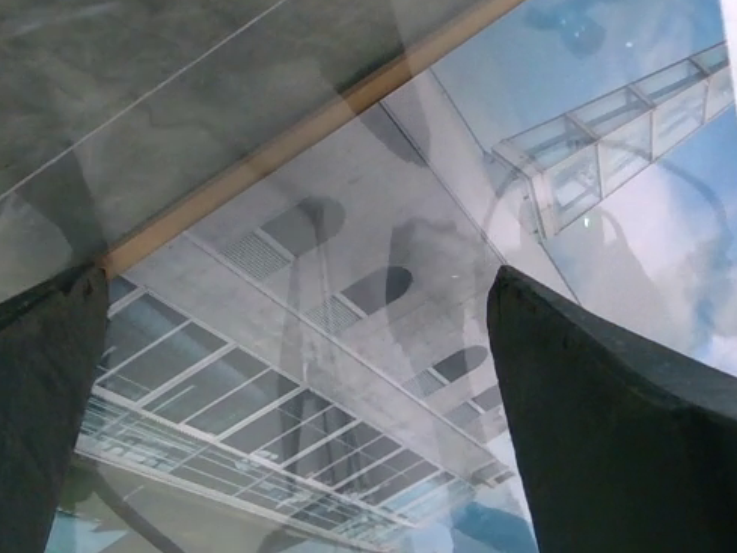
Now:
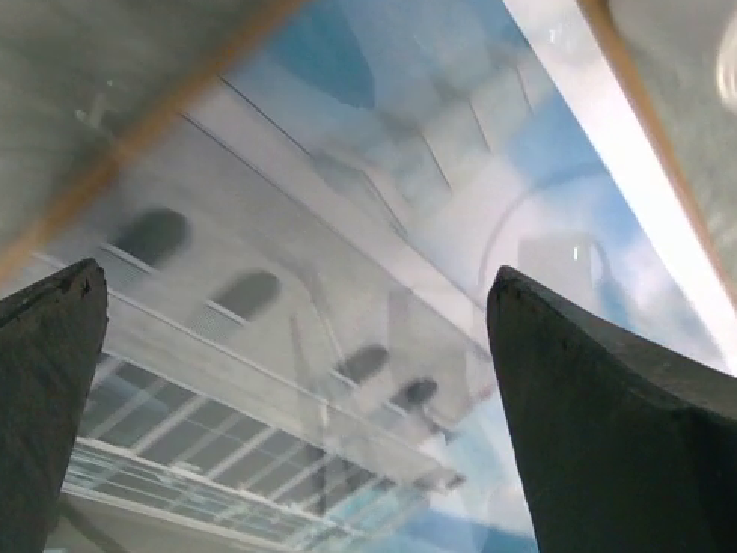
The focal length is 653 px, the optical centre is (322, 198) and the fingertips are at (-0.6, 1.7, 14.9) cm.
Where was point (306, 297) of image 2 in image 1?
[431, 294]
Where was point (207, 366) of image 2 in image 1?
[314, 357]
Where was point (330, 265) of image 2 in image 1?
[464, 264]
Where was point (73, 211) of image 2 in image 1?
[234, 193]
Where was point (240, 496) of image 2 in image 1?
[306, 484]
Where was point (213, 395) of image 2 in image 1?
[310, 386]
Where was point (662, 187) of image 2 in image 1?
out of view
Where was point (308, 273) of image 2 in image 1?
[441, 270]
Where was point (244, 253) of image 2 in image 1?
[387, 247]
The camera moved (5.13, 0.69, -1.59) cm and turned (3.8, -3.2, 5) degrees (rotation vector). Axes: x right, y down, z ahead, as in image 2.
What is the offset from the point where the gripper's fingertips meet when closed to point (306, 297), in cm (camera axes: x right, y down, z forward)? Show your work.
In image 1: (431, 294)
Lens distortion: small
Corrected for the turn = (431, 294) rotated by (-3.8, 3.2, -5) degrees = (480, 328)
Disparity in x = 480 - 306 = 174 px
Pixels from centre = 480 - 322 = 158 px
Depth = (focal length * move right - pixels from centre * move ahead) / disparity = (653 * 5.13 - 158 * (-1.59)) / 174 = (3349.89 - (-251.22)) / 174 = 3601.11 / 174 = 20.7 cm
Right of the camera = (x - centre x) * depth / focal length = (306 - 322) * 20.7 / 653 = -0.5 cm
Down from the camera = (y - centre y) * depth / focal length = (297 - 198) * 20.7 / 653 = 3.1 cm
From the fingertips = (right, down, depth) - fingertips = (-0.5, 3.1, 20.7) - (-0.6, 1.7, 14.9) = (0.1, 1.4, 5.8) cm
Between the fingers? no
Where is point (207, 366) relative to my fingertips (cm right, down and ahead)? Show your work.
In image 1: (314, 357)
Lens distortion: small
Corrected for the turn = (314, 357) rotated by (-3.8, 3.2, -5) degrees = (367, 402)
Disparity in x = 367 - 207 = 160 px
Pixels from centre = 367 - 322 = 45 px
Depth = (focal length * move right - pixels from centre * move ahead) / disparity = (653 * 5.13 - 45 * (-1.59)) / 160 = (3349.89 - (-71.55)) / 160 = 3421.44 / 160 = 21.4 cm
Right of the camera = (x - centre x) * depth / focal length = (207 - 322) * 21.4 / 653 = -3.8 cm
Down from the camera = (y - centre y) * depth / focal length = (366 - 198) * 21.4 / 653 = 5.5 cm
From the fingertips = (right, down, depth) - fingertips = (-3.8, 5.5, 21.4) - (-0.6, 1.7, 14.9) = (-3.2, 3.8, 6.5) cm
Between the fingers? no
